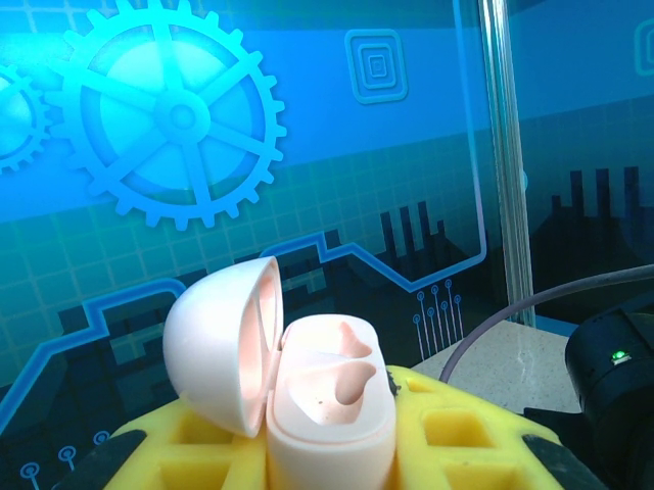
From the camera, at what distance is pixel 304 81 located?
0.594 m

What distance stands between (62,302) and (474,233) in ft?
2.303

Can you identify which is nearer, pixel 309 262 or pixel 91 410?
pixel 91 410

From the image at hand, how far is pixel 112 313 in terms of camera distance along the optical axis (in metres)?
0.486

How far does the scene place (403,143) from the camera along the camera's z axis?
69.5cm

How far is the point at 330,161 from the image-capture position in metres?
0.627

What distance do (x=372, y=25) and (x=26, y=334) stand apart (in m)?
0.649

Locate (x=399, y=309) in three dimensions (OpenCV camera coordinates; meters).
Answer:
(0.130, 0.118, 0.717)

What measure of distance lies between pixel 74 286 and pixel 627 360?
518mm

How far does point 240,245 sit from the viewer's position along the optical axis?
0.563 m

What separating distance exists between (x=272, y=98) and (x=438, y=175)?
0.344m

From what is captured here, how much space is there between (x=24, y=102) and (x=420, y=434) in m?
0.536

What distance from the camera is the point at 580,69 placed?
0.665 m

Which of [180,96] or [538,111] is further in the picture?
[538,111]

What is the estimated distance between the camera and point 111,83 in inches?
18.45

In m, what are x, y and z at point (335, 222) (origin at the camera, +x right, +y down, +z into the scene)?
(0.014, -0.036, 0.639)

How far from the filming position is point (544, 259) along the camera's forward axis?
81.2cm

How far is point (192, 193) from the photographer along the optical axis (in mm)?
525

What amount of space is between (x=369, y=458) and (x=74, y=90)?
535mm

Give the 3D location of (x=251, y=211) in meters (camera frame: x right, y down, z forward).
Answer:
(-0.107, -0.047, 0.569)

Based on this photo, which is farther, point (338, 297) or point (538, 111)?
point (538, 111)

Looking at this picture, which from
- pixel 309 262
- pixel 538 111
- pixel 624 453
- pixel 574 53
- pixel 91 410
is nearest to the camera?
pixel 624 453

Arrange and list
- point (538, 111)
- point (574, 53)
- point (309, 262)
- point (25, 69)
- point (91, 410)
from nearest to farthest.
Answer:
point (25, 69), point (91, 410), point (309, 262), point (574, 53), point (538, 111)
